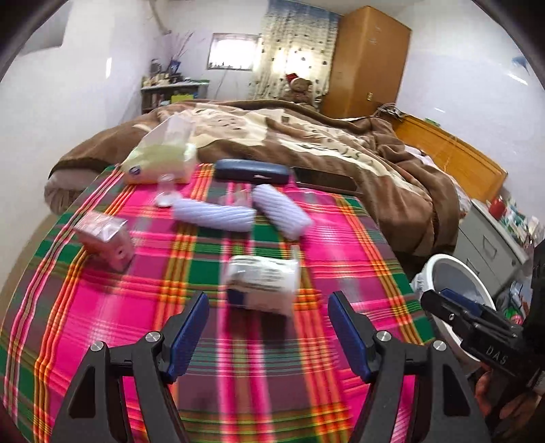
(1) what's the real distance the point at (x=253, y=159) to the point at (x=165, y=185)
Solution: About 312 mm.
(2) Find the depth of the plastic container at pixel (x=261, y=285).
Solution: 164 mm.
